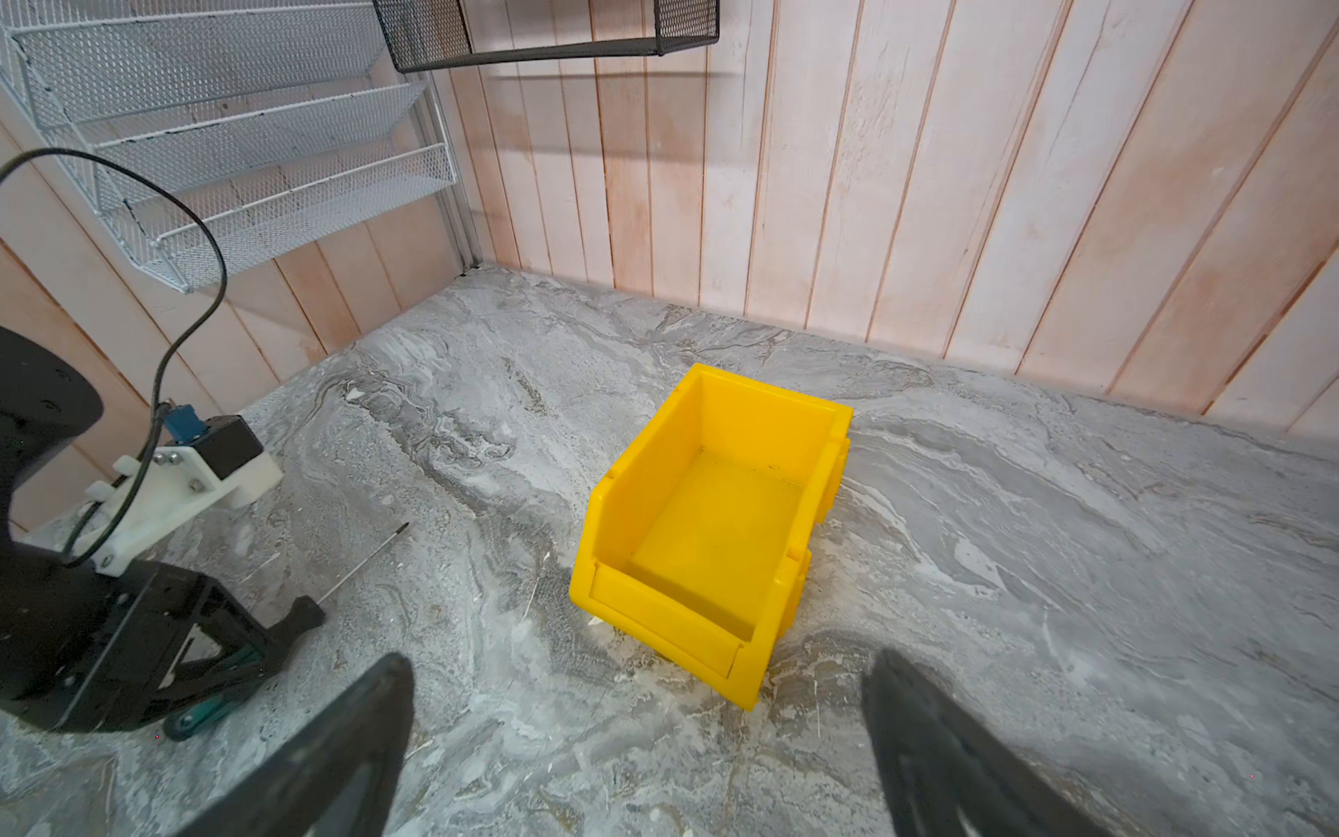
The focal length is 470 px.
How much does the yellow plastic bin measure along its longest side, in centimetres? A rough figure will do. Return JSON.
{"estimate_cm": 18}
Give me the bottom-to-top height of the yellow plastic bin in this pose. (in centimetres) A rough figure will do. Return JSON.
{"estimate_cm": 8}
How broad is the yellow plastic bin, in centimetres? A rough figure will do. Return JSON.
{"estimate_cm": 12}
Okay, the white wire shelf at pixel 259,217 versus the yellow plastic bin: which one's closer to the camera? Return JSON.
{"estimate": "yellow plastic bin"}
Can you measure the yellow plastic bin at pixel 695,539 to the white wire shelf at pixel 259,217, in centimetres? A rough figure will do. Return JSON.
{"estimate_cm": 51}
